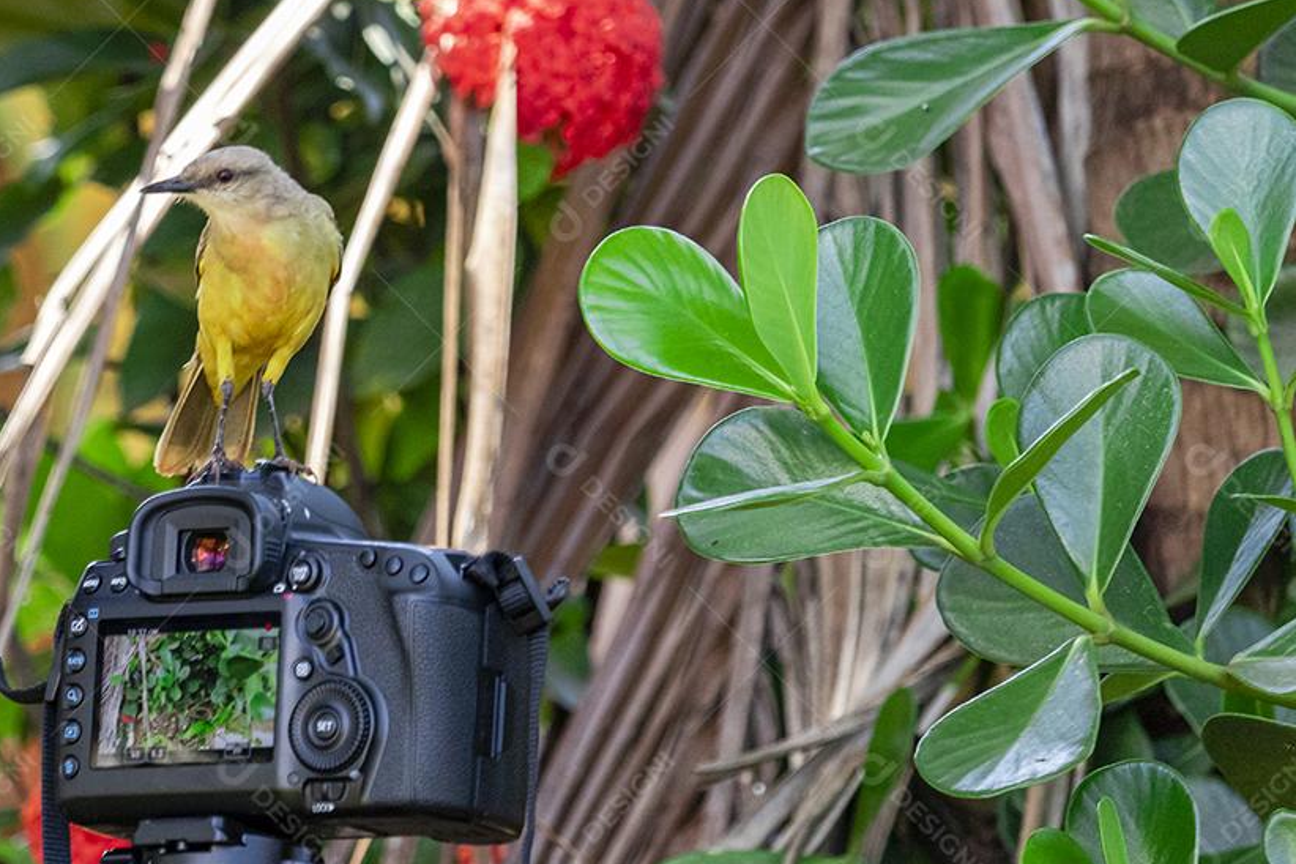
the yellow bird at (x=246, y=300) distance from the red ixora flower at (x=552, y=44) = 0.153 m
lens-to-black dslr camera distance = 0.975 m
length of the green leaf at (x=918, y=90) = 0.099 m
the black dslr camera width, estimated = 0.150 m
